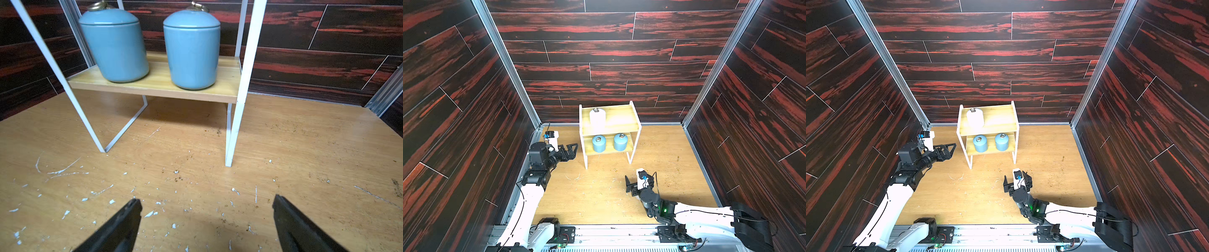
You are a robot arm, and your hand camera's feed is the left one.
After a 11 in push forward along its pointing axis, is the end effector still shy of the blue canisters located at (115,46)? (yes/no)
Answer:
no
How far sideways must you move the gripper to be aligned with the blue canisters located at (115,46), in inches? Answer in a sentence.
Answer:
The left-right offset of the blue canisters located at (115,46) with respect to the end effector is 4.9 in left.
